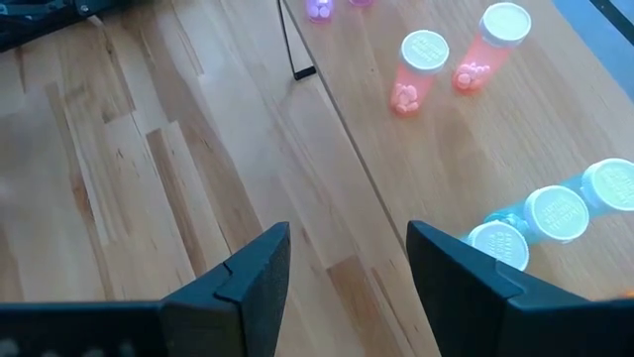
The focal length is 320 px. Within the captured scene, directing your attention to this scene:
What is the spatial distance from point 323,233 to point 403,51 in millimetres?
220

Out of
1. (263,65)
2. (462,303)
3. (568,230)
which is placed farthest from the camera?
(263,65)

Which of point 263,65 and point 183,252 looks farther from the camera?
point 263,65

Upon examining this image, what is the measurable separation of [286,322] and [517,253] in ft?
0.835

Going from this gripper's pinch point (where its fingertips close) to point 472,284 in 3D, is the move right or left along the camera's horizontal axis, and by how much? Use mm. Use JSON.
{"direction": "right", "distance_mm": 22}

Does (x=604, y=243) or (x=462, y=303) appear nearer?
(x=462, y=303)

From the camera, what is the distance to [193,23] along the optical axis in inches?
17.33

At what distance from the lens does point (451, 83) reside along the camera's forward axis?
9.40 inches

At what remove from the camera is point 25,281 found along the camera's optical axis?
13.95 inches

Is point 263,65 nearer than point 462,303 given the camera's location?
No

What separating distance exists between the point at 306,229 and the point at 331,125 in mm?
129

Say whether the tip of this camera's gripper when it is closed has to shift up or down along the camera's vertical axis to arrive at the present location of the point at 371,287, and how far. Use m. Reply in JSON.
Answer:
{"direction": "down", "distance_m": 0.095}

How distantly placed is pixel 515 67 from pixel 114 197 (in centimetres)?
42.8

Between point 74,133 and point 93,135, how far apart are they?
26 millimetres

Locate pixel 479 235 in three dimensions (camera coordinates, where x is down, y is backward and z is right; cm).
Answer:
(2.6, -14.8, 7.3)

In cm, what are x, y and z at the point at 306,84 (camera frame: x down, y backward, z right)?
(-12.0, -40.8, -2.1)

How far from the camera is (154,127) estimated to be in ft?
1.310

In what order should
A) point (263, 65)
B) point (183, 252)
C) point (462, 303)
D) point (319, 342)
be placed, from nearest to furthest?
1. point (462, 303)
2. point (319, 342)
3. point (183, 252)
4. point (263, 65)

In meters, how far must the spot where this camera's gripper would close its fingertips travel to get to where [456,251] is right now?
0.037

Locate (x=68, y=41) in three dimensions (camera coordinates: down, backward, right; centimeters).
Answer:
(-19.1, -44.0, -35.2)

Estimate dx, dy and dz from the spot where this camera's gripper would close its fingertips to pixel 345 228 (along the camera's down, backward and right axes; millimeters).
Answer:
(36, -248, 14)

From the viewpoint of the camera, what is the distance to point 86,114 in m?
0.408

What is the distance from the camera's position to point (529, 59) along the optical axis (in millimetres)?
241

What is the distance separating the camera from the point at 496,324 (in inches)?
2.41

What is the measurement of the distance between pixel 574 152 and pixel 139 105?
0.457 m

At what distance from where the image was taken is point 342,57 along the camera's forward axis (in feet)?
0.819

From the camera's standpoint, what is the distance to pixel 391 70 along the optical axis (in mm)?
244
